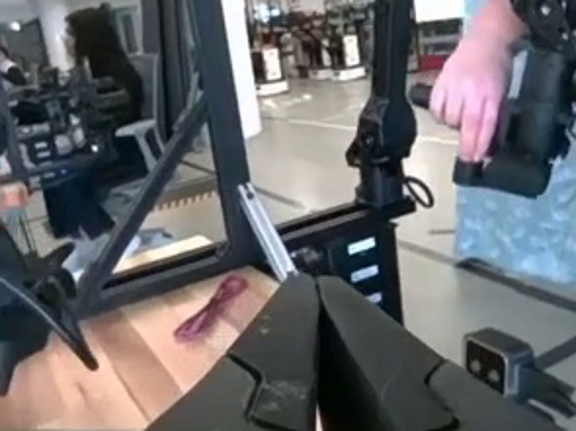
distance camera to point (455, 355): 2.40 m
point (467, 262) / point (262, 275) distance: 2.57 m
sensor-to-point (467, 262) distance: 3.23 m
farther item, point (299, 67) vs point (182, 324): Point (299, 67)
